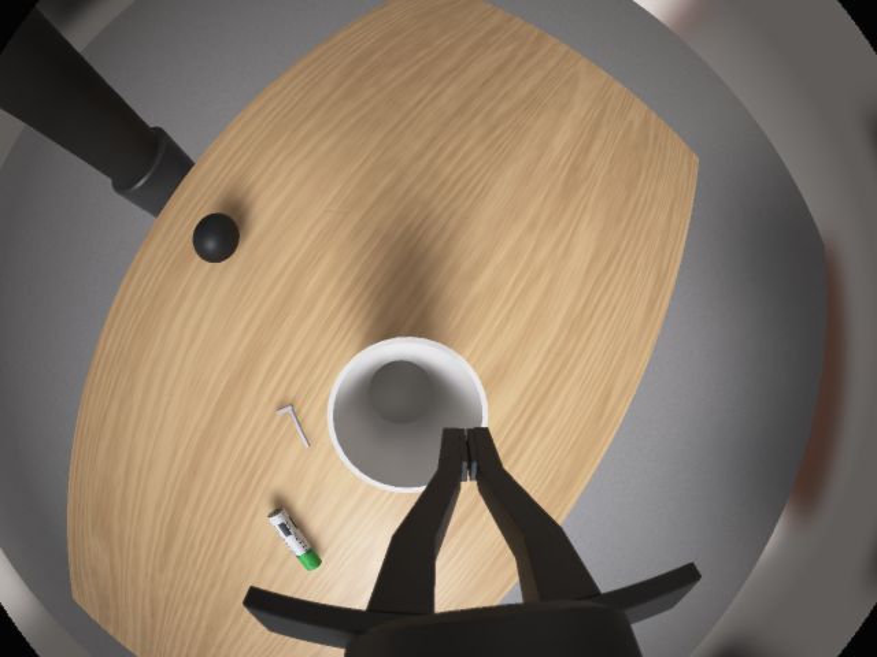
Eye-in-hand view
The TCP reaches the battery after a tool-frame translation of 13.8 centimeters to the left, 16.5 centimeters down and 5.6 centimeters forward.
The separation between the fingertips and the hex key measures 18.1 centimeters.
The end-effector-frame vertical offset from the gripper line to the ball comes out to 8.5 centimeters up.
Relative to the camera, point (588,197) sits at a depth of 30.3 centimeters.
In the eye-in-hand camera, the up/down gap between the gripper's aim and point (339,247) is 6.7 centimeters up.
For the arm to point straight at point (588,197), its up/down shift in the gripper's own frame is 12.4 centimeters up.
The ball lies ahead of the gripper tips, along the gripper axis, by 11.5 centimeters.
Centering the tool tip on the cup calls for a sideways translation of 4.1 centimeters to the left.
